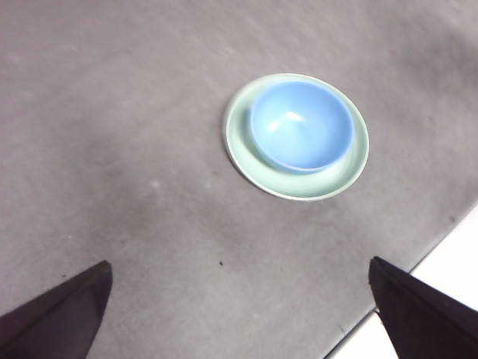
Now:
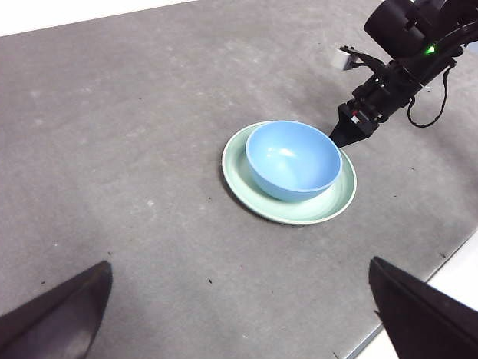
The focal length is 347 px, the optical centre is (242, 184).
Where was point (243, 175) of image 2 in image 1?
[248, 145]
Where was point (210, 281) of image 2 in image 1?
[221, 264]
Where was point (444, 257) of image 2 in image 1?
[454, 221]
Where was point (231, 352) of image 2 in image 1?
[244, 330]
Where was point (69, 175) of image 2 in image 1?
[69, 158]
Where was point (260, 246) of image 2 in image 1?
[268, 223]
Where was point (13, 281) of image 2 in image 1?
[36, 277]
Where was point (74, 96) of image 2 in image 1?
[59, 57]
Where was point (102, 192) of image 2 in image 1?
[105, 175]
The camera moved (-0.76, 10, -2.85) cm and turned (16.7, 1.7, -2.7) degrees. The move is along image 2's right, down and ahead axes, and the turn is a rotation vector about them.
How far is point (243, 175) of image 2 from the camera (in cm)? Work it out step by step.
In image 1: (248, 145)
Lens distortion: small
With the camera's turn undone = (248, 145) rotated by (-16.7, -1.7, 2.7) degrees = (237, 247)
Disparity in y = 247 − 175 = 72 px
Pixels from centre = 247 − 184 = 63 px
Depth = (focal length × move down − pixels from centre × move ahead) ÷ disparity = (347 × 10 − 63 × (-2.85)) ÷ 72 = (3470 − (-179.55)) ÷ 72 = 3649.55 ÷ 72 = 50.7 cm
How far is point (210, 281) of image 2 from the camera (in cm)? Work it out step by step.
In image 1: (221, 264)
Lens distortion: small
With the camera's turn undone = (221, 264) rotated by (-16.7, -1.7, 2.7) degrees = (201, 381)
Disparity in y = 381 − 281 = 100 px
Pixels from centre = 381 − 184 = 197 px
Depth = (focal length × move down − pixels from centre × move ahead) ÷ disparity = (347 × 10 − 197 × (-2.85)) ÷ 100 = (3470 − (-561.45)) ÷ 100 = 4031.45 ÷ 100 = 40.3 cm
